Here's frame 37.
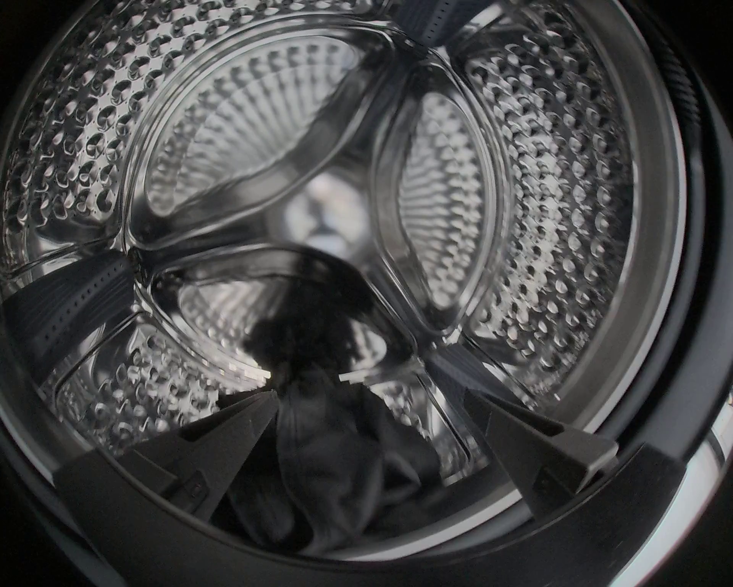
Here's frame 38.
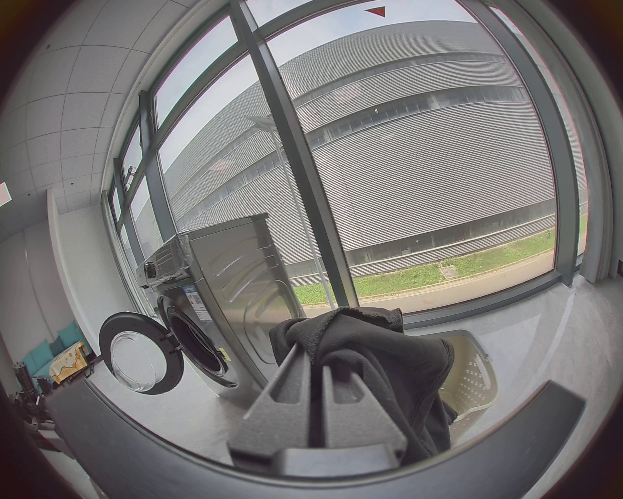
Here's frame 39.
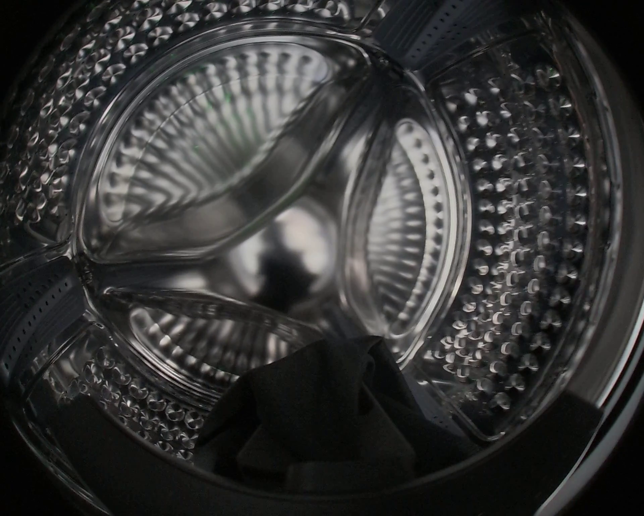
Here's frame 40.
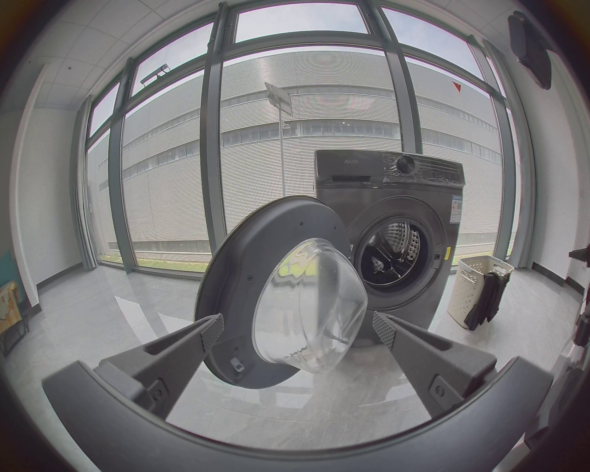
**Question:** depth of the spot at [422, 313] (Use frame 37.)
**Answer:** 269 mm

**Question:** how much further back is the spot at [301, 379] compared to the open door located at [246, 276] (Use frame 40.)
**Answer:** 306 mm

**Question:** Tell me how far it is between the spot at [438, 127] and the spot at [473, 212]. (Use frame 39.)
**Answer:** 115 mm

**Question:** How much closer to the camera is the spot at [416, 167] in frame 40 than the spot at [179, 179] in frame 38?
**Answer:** 781 mm

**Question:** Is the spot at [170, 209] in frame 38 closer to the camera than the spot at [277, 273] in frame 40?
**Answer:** no

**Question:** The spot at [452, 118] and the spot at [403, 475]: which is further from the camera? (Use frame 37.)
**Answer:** the spot at [452, 118]

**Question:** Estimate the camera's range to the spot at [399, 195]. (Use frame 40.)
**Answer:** 454 mm

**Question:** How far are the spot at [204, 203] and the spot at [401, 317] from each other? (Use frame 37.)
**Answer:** 263 mm

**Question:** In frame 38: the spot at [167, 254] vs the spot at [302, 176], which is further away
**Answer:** the spot at [302, 176]

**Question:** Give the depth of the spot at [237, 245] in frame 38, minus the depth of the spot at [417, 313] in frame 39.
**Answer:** 264 mm

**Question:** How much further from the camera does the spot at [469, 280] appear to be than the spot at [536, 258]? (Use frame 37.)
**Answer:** 91 mm

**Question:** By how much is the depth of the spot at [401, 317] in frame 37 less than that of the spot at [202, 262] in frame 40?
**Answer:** 1072 mm

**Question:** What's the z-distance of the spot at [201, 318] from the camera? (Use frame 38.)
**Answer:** 388 mm

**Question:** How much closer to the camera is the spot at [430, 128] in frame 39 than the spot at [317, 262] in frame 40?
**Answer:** 139 mm

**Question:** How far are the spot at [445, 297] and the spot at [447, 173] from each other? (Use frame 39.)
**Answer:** 175 mm

